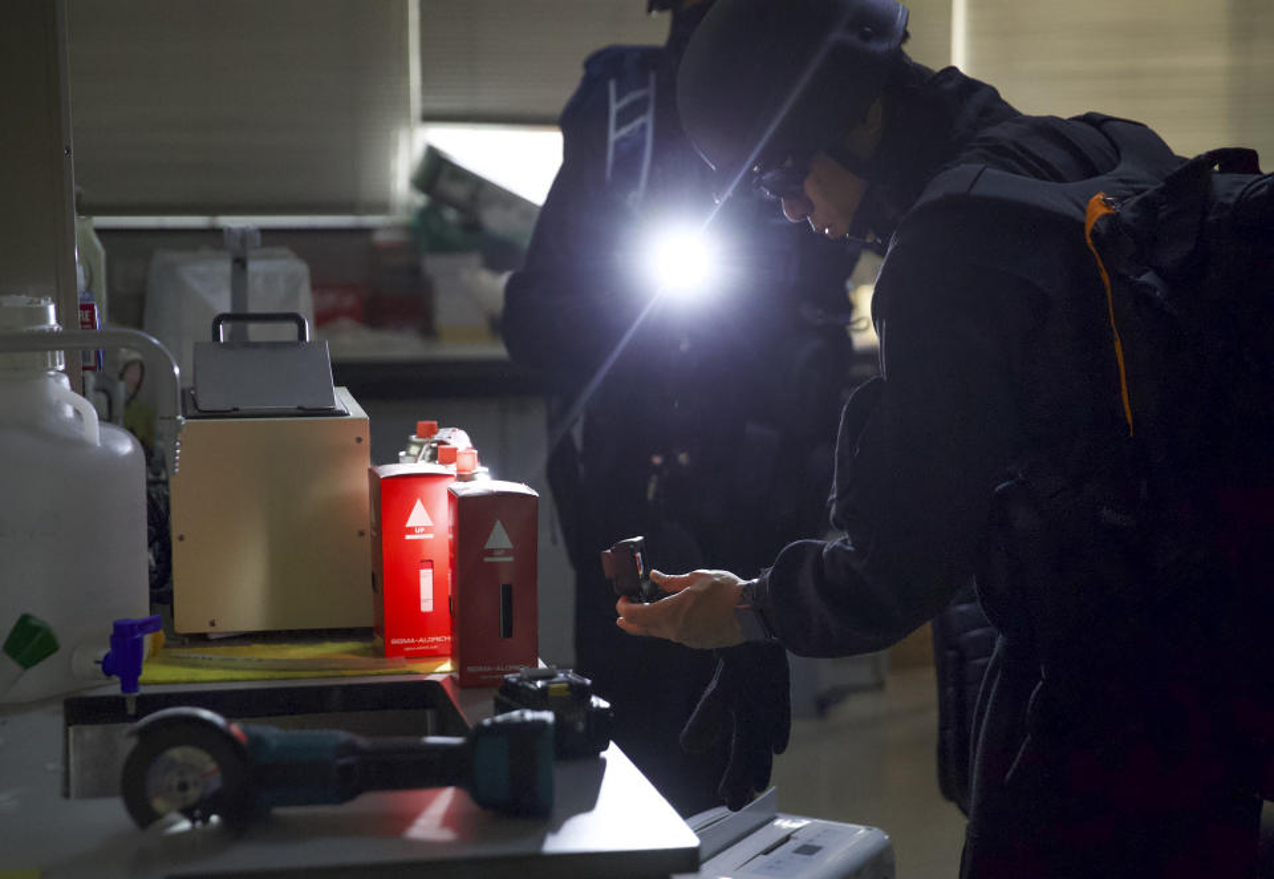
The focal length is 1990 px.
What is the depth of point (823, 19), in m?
2.184
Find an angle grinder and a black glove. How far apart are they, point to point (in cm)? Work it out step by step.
Angle grinder: at (324, 768), depth ≈ 176.8 cm
Black glove: at (745, 717), depth ≈ 222.1 cm
Offset across the image ≈ 39.9 cm
Depth offset = 222.1 − 176.8 = 45.3 cm
Distance = √(offset across the image² + depth offset²) = √(39.9² + 45.3²) = 60.4 cm
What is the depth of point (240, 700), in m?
2.180
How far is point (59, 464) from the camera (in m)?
2.137
